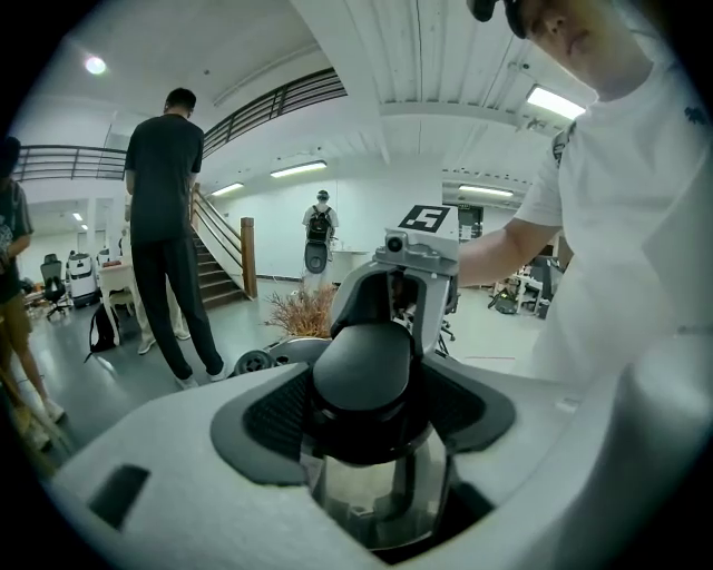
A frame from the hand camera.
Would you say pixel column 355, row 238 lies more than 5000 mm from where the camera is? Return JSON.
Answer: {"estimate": false}
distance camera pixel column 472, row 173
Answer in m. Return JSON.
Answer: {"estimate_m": 2.814}
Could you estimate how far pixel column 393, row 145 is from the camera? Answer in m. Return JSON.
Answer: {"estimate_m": 2.298}
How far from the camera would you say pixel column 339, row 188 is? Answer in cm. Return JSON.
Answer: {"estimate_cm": 299.2}
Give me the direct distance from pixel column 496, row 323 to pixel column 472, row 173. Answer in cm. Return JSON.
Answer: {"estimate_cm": 307.7}
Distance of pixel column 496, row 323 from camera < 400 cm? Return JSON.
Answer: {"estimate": true}
